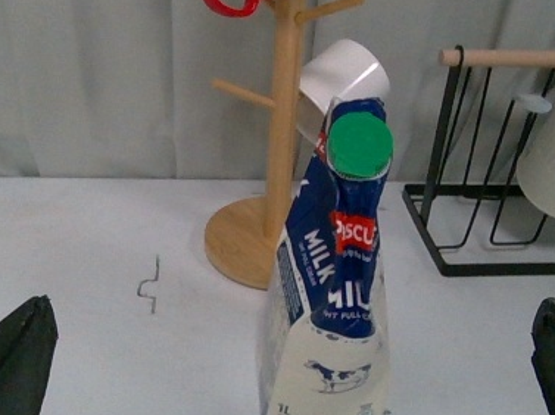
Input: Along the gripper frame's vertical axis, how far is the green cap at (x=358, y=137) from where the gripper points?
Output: 4.2 centimeters down
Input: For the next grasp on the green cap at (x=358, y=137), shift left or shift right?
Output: right
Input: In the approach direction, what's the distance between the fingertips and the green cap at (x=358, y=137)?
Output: 15.3 centimeters
